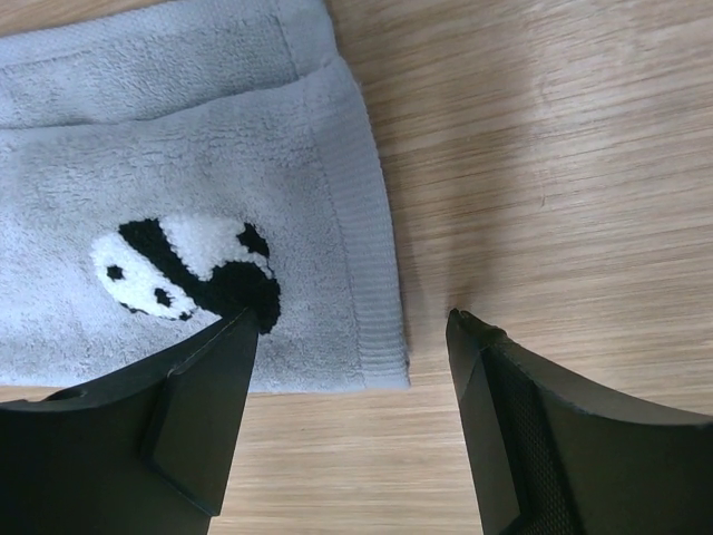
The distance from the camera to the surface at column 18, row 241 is 6 inches.
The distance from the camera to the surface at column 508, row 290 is 6 inches.
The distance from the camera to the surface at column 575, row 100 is 4 inches.
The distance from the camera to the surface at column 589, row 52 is 4 inches.
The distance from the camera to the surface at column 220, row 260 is 6 inches.
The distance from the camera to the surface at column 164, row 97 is 5 inches.
